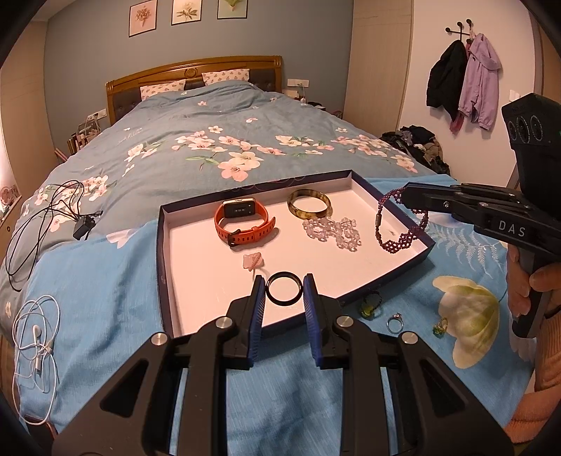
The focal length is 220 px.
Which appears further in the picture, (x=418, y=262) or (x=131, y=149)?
(x=131, y=149)

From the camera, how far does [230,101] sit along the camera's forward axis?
137.0 cm

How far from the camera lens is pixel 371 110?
194.3cm

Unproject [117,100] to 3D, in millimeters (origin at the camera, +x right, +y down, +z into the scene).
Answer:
(-1590, -1208, 1340)

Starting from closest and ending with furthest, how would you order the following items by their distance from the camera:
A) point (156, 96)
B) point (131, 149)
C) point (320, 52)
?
1. point (131, 149)
2. point (156, 96)
3. point (320, 52)

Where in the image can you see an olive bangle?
[309,204]

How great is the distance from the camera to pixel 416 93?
4.431ft

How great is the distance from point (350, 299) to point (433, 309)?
0.11m

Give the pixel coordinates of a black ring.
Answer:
(283, 289)

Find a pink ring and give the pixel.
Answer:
[253, 261]

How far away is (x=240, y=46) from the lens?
154.0cm

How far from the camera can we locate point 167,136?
65.7 centimetres

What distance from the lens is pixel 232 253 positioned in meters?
0.23

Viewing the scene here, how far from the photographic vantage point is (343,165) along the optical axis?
61.5 centimetres

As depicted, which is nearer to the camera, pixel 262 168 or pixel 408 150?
pixel 262 168

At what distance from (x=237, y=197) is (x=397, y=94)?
6.820 ft

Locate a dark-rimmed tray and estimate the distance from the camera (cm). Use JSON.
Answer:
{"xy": [165, 267], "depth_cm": 19.0}

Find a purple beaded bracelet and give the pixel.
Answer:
[400,232]

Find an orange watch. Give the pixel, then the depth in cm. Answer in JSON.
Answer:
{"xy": [244, 221], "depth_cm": 27.4}

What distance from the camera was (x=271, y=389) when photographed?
0.429ft

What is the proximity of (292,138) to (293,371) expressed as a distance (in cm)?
84.0

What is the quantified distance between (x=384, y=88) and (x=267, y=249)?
7.376 feet

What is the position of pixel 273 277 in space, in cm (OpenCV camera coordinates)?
(-0.6, 3.2, 13.3)
